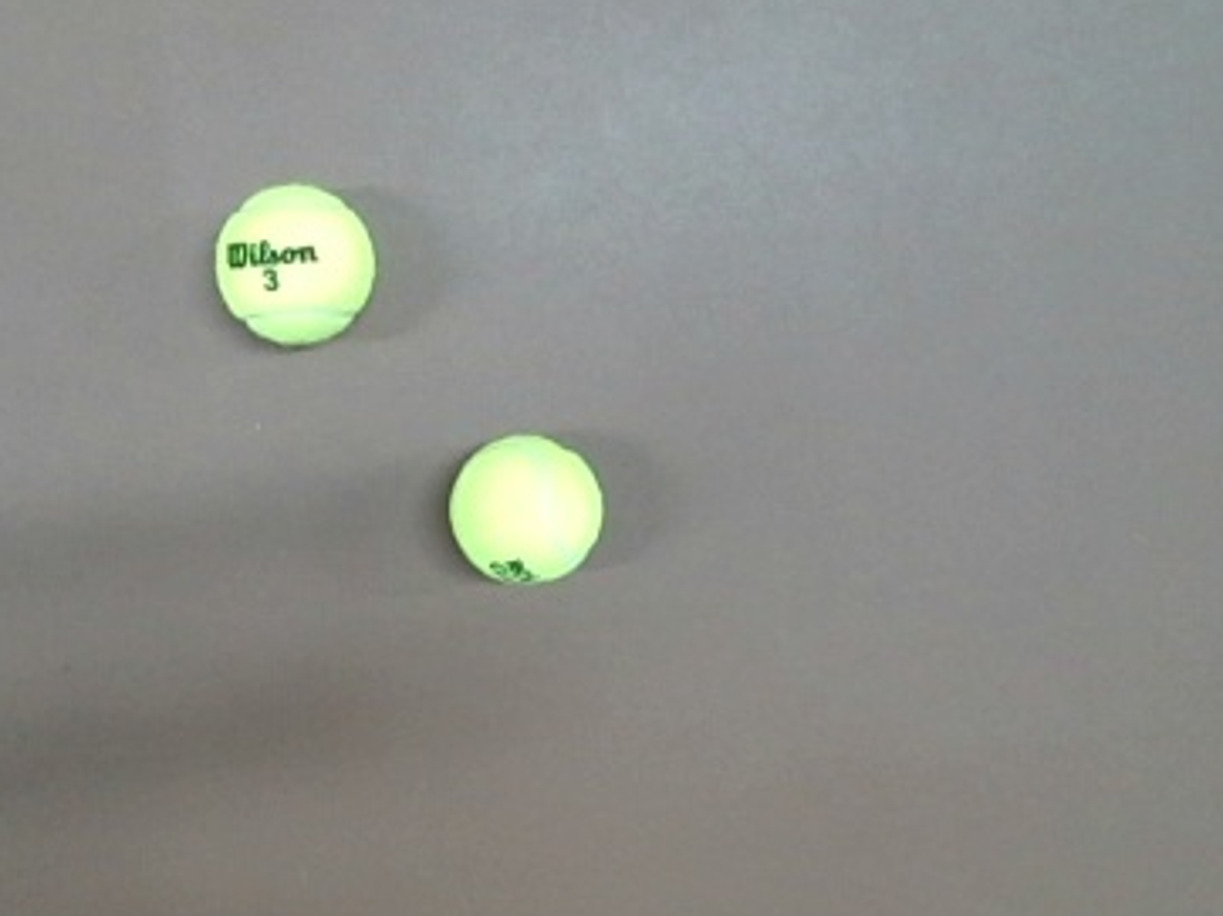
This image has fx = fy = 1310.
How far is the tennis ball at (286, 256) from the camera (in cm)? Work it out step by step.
Physical size: about 6.5 cm
Opposite edges: (239, 209), (349, 319)
Apparent size = sqrt((349 - 239)^2 + (319 - 209)^2) = 156 px
Distance from the camera = focal length * physical size / apparent size = 1310 * 6.5 / 156 = 54.6 cm
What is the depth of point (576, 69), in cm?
58.7
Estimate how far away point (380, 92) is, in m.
0.59
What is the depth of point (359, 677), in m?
0.64
